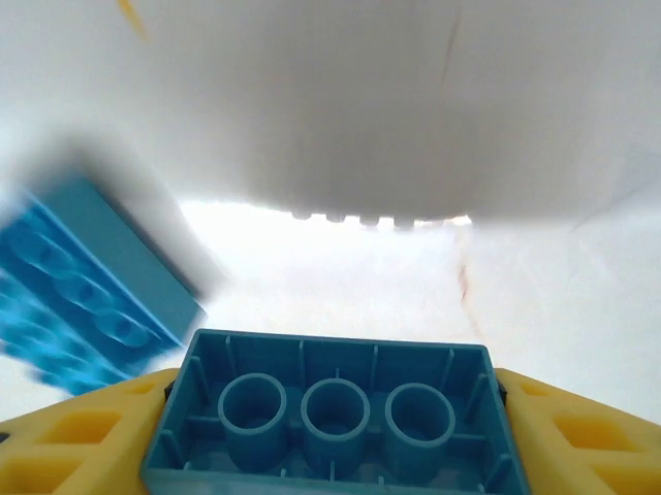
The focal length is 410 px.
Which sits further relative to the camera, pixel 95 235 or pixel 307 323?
pixel 307 323

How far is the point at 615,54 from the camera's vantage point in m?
0.101

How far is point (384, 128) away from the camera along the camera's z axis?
0.115 metres

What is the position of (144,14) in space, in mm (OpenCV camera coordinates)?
(-48, -61, 105)

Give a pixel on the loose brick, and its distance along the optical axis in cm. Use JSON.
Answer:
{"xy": [88, 284], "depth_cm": 12.6}

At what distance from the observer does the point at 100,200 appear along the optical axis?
12.9cm

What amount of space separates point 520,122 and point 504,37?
2.2cm

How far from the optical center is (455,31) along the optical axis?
10.1 centimetres

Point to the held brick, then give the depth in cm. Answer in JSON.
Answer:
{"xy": [336, 414], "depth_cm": 7.9}

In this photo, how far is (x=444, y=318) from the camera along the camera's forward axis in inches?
5.76

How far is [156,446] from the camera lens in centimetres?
7.2

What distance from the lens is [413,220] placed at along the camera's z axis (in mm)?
128

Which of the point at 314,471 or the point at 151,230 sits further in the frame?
the point at 151,230

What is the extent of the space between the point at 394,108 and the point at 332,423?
0.082 metres

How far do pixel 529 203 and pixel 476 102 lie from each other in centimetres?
3.6

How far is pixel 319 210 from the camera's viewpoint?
0.424 ft

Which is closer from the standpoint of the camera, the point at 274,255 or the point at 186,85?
the point at 186,85

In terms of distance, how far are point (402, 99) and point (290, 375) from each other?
77mm

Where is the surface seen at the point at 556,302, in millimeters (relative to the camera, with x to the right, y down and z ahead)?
(79, 19, 139)
